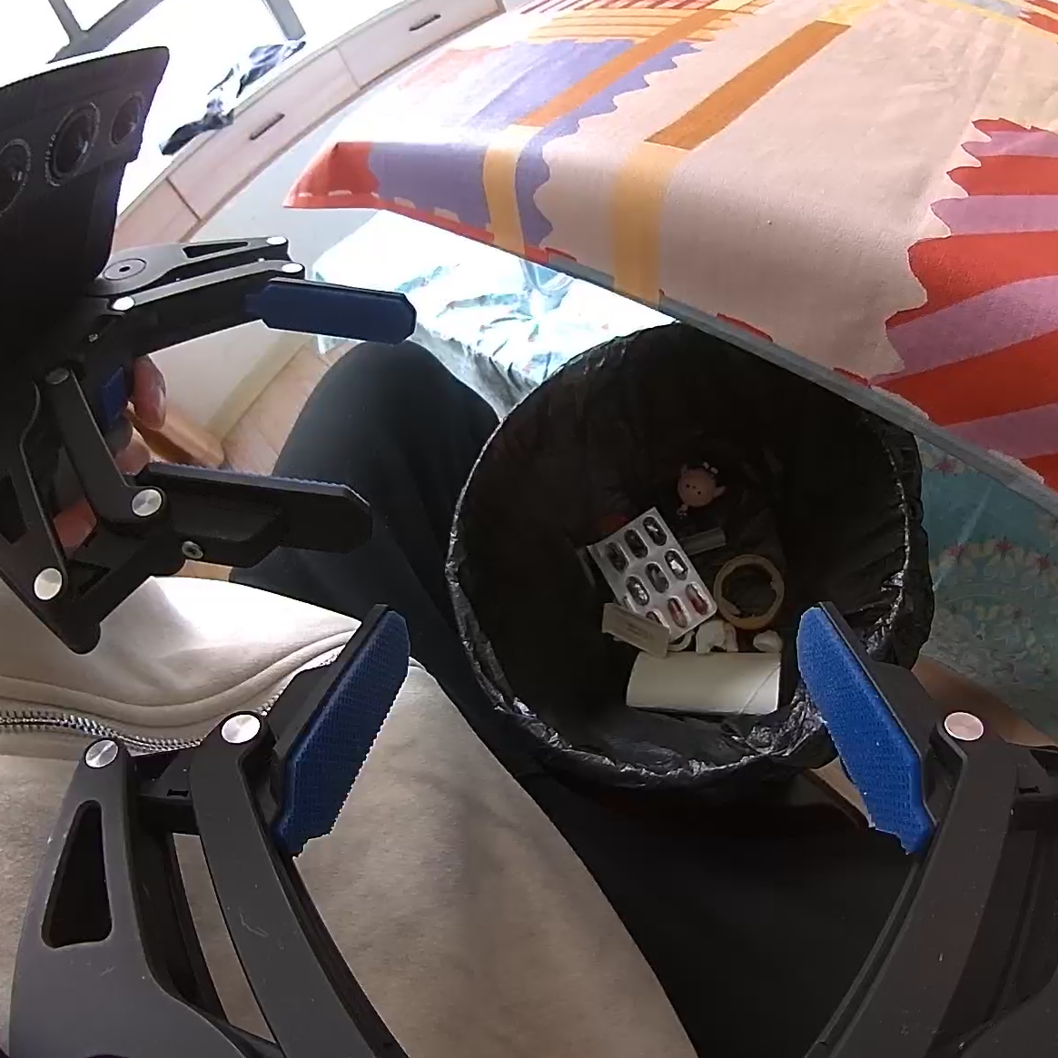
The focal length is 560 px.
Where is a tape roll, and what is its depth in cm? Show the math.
Position in the image: (732, 613)
Edge pixels: (723, 617), (774, 566)
Size in the image = √((774 − 723)² + (617 − 566)²) = 72 px
True size ≈ 4.8 cm
Distance = focal length × true size ÷ size in the image = 560 × 4.8 ÷ 72 = 37.3 cm
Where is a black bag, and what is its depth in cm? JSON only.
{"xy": [818, 478], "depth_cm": 30.9}
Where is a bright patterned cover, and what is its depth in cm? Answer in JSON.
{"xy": [939, 191], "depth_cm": 16.3}
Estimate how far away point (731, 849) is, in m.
0.222
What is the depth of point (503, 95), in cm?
28.6
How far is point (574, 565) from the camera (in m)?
0.377
